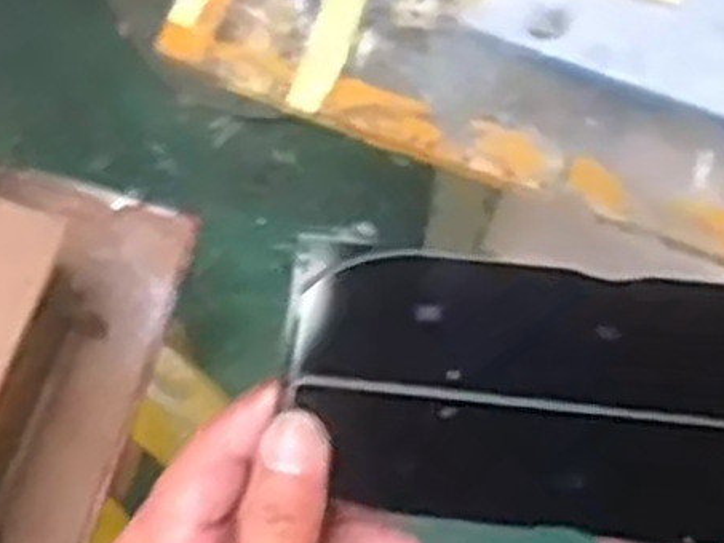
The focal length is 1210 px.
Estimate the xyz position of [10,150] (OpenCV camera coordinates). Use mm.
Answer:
(-426, -147, 1470)

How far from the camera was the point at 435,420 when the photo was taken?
358 mm

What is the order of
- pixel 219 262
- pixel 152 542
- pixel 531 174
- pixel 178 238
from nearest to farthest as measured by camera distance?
pixel 152 542, pixel 531 174, pixel 178 238, pixel 219 262

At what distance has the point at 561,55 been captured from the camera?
0.627 meters

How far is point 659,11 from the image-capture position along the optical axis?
0.631 m

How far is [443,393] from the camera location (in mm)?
353

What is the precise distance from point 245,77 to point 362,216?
86.9 cm

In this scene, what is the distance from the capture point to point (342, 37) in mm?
621

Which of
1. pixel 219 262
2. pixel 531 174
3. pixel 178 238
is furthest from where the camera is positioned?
pixel 219 262

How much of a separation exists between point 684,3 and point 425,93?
0.484ft

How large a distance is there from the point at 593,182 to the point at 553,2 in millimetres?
104

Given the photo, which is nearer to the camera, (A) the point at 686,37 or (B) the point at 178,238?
(A) the point at 686,37

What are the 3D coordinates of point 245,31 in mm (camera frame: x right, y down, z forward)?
(-61, -126, 628)

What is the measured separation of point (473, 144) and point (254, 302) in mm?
890

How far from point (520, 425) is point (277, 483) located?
73mm

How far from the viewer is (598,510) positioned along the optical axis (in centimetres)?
36.6

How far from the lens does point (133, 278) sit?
3.130 feet

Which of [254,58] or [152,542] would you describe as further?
[254,58]

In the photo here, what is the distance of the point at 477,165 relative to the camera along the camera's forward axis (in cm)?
60.6

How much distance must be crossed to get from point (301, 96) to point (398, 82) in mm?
51

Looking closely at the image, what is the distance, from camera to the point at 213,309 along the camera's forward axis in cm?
147.3

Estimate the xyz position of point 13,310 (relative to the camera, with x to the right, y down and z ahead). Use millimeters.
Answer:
(-198, 22, 696)

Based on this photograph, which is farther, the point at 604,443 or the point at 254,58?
the point at 254,58
